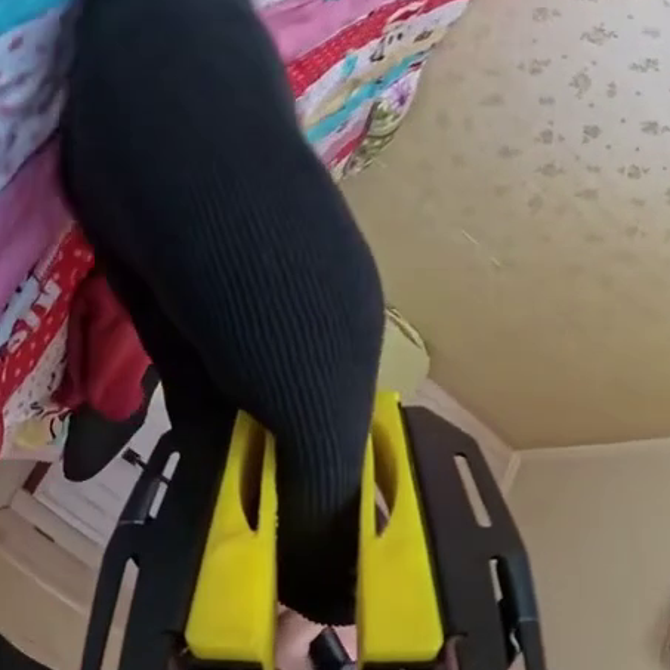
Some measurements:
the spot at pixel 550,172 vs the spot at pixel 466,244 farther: The spot at pixel 466,244
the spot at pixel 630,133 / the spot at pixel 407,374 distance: 6.1 ft
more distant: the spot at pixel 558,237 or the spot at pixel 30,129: The spot at pixel 558,237
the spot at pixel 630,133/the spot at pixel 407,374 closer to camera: The spot at pixel 630,133
